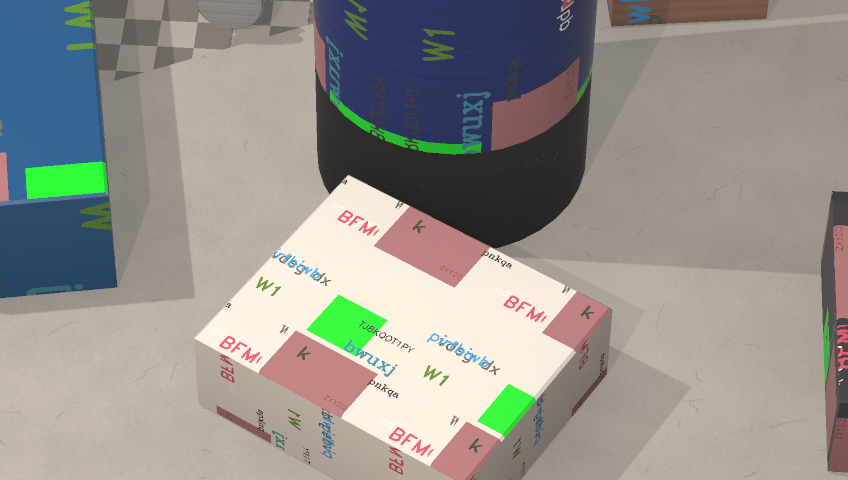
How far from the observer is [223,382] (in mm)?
795

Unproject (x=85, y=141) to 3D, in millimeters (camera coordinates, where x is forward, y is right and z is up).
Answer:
(820, -90, 26)

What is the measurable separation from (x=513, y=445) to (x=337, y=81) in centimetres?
11.2

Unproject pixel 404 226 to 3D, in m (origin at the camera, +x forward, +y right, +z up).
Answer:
(0.814, -0.005, 0.004)

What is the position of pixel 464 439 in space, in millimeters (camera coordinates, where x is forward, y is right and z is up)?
(767, 10, -50)

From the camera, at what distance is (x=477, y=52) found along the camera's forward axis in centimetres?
78.8

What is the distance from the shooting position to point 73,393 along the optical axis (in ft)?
2.665

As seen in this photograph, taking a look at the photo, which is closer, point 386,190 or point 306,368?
point 306,368

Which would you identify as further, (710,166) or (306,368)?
(710,166)

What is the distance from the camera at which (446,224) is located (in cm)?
81.6

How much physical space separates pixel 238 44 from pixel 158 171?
2.23 inches

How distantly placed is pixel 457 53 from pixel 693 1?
133 mm

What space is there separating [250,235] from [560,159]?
8.8cm

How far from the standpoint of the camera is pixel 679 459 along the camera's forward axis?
800 millimetres

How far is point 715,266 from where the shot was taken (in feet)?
2.768

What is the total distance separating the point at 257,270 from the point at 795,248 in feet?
0.485

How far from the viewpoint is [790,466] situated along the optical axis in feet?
2.619

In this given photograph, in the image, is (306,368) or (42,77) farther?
(42,77)

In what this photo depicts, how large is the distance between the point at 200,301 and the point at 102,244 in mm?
32

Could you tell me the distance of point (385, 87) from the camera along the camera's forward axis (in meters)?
0.804

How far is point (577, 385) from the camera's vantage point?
2.625 feet
